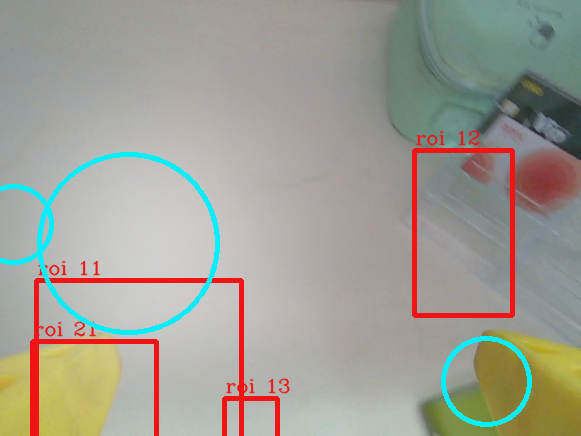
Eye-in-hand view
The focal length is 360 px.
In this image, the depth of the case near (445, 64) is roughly thirty-two centimetres.
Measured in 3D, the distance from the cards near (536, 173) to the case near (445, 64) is twelve centimetres.
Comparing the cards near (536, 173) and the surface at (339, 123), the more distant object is the surface at (339, 123).
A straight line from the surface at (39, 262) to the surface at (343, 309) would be twenty-five centimetres long.
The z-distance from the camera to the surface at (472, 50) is thirty-three centimetres.
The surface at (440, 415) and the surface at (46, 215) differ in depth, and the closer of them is the surface at (440, 415).
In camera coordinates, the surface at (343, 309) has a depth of twenty-nine centimetres.
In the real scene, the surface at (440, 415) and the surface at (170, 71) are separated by forty centimetres, point to point.
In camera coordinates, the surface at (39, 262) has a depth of twenty-eight centimetres.
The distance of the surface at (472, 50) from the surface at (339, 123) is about fourteen centimetres.
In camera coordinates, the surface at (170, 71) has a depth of thirty-eight centimetres.
